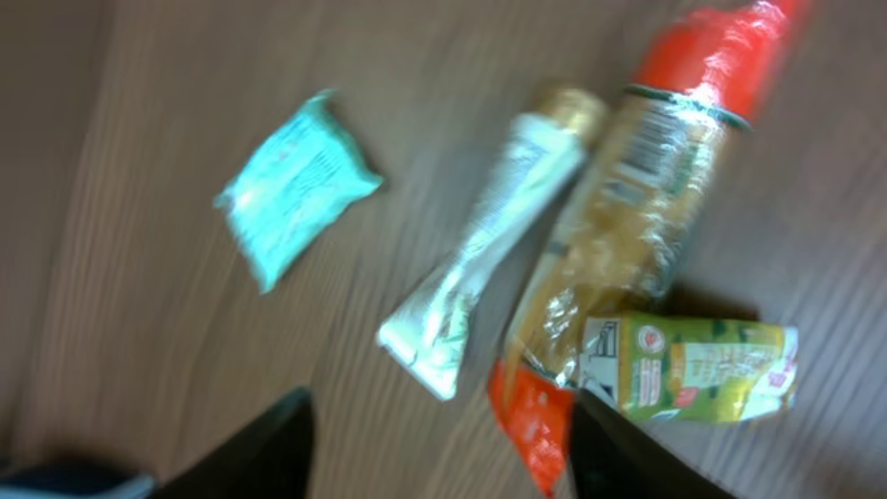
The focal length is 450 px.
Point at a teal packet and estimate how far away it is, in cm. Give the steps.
Location: (306, 175)
Edge pixels: (256, 150), (328, 225)
Span in the image = sqrt((328 - 256)^2 + (225 - 150)^2) = 104 px
Actual span: about 7.3 cm
Distance from the camera = focal length * actual span / span in the image = 450 * 7.3 / 104 = 31.6 cm
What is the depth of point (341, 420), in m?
0.365
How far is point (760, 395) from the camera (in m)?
0.271
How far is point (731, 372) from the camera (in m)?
0.260
